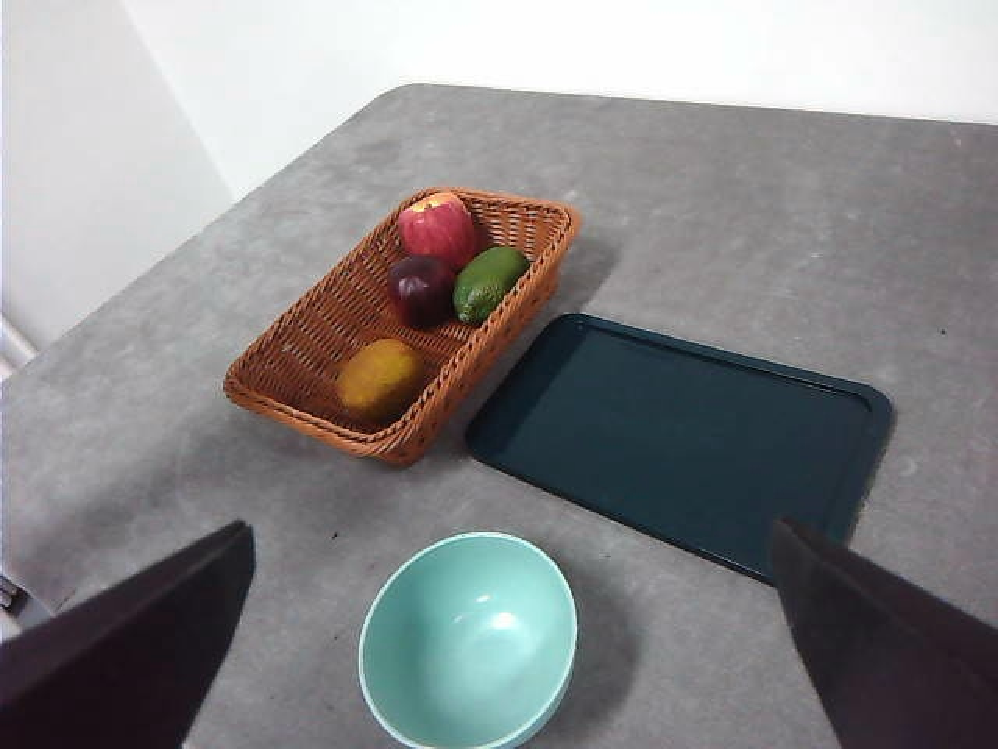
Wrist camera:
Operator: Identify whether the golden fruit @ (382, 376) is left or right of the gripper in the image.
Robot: Left for the golden fruit @ (382, 376).
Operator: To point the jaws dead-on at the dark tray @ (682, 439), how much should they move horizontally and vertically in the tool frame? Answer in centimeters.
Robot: Shift 12.0 centimeters right and 15.0 centimeters down.
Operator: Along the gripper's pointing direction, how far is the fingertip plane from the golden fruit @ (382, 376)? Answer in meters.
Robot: Roughly 0.398 meters.
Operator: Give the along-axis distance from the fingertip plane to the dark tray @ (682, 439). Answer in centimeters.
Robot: The dark tray @ (682, 439) is 33.8 centimeters ahead.
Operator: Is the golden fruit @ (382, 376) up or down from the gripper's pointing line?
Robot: You'd move down.
